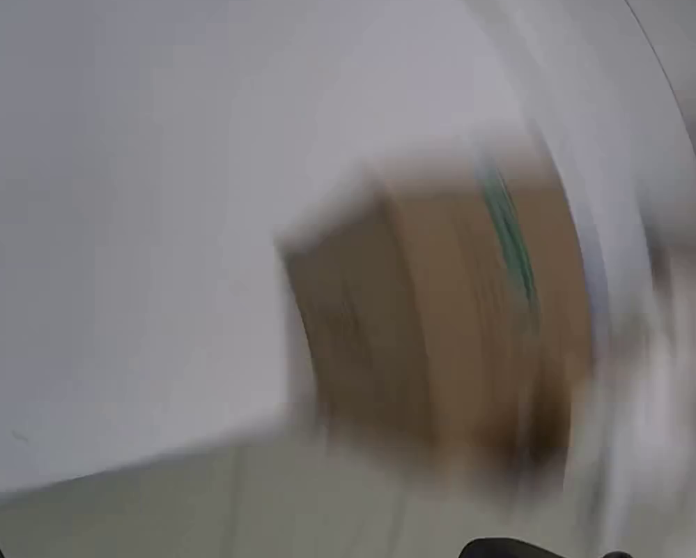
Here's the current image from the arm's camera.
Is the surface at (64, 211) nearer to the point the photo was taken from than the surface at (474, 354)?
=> no
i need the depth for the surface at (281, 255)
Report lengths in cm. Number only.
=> 119.6
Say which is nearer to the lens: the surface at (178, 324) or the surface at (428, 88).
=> surface at (178, 324)
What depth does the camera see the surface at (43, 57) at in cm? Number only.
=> 92.1
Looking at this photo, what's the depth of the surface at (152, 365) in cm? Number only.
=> 99.2
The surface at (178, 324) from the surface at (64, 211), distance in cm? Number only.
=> 48.2
